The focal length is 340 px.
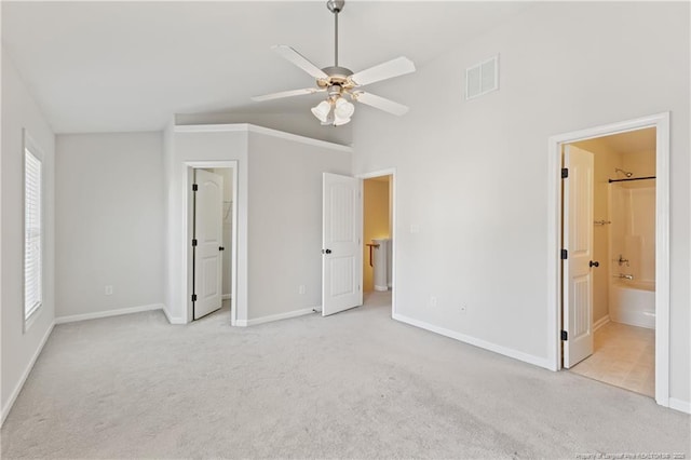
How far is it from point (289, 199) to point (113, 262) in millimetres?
2778

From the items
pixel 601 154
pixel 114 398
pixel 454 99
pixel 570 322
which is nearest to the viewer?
pixel 114 398

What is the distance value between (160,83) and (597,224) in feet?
17.6

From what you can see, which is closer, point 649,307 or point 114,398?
point 114,398

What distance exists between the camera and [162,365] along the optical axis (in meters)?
3.11

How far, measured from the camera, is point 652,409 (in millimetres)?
2334

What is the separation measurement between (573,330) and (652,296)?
1.96 metres

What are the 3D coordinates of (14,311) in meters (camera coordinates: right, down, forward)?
(-2.55, 0.63, 2.65)

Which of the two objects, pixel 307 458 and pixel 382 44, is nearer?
pixel 307 458

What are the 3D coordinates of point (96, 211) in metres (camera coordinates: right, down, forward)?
(-3.53, -0.27, 4.88)

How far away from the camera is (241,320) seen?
14.0 feet

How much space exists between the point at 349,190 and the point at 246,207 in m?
1.55

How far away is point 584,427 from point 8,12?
179 inches

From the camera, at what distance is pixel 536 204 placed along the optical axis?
10.1 feet

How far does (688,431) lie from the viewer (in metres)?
2.09

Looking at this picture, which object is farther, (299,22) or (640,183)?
(640,183)

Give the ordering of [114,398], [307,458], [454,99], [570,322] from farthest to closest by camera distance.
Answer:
[454,99] → [570,322] → [114,398] → [307,458]

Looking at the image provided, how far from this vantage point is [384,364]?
123 inches

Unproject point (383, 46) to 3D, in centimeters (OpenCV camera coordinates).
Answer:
(37, -179, 336)

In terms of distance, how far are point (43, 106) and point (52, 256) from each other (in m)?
1.87

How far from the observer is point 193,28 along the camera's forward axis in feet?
8.99

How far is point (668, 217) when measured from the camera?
2350 millimetres

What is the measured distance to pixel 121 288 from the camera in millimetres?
5027
